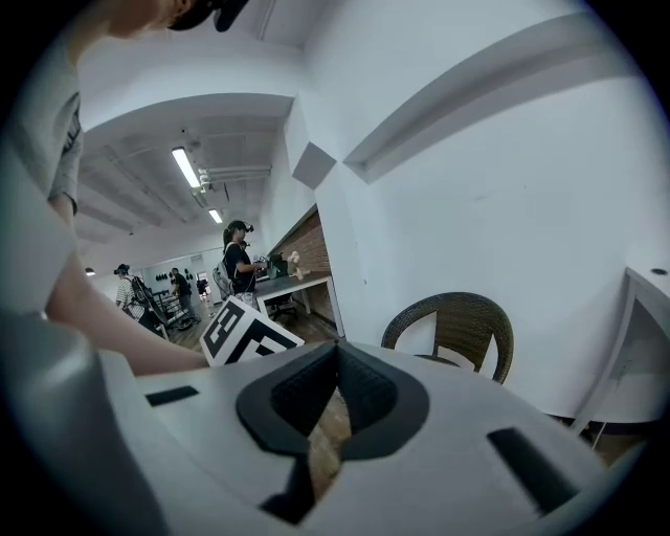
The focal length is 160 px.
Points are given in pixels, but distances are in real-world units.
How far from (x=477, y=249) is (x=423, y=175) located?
1.318 feet

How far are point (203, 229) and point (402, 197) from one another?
21.129ft

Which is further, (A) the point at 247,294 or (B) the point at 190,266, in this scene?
(B) the point at 190,266

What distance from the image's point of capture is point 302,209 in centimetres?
166.3

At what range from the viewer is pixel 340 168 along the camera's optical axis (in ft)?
2.792

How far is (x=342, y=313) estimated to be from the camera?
123.4 cm

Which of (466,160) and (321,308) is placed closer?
(466,160)

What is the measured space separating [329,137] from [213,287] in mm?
6066

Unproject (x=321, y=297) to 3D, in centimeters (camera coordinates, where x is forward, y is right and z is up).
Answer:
(207.3, -19.3, -44.1)

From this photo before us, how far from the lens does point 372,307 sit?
0.911 m

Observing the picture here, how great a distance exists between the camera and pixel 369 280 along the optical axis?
903 millimetres

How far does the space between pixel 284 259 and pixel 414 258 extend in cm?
286.8

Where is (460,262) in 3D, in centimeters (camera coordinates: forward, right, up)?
(57.5, 52.7, 1.1)

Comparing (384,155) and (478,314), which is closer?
(478,314)

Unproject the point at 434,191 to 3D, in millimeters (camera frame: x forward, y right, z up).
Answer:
(594, 434, 325)

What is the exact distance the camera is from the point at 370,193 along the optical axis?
920 mm

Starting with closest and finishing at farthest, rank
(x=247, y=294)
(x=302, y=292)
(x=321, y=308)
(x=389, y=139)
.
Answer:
(x=389, y=139)
(x=247, y=294)
(x=321, y=308)
(x=302, y=292)

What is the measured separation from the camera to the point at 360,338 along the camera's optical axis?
1.070 meters

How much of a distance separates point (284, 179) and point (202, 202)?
2592 millimetres

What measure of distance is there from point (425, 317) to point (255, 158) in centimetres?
356.6

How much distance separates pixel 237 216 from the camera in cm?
486.1

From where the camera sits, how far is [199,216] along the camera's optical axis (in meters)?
4.524

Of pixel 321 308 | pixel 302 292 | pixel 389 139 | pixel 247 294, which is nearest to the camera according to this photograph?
pixel 389 139
